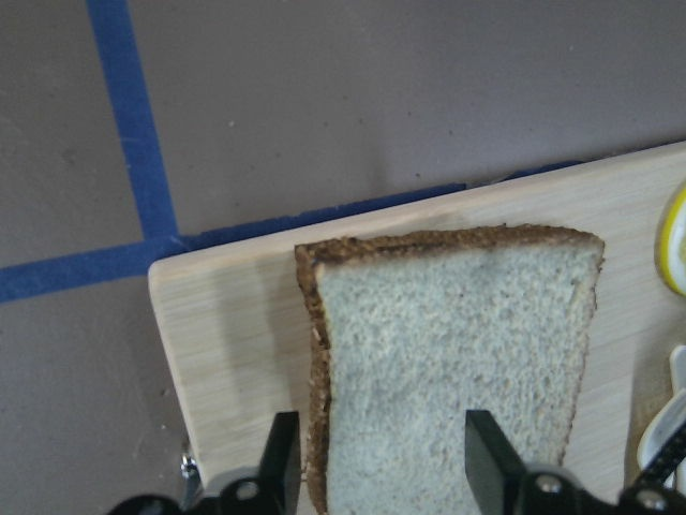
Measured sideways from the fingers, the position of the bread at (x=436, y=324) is 1.7 centimeters to the right.
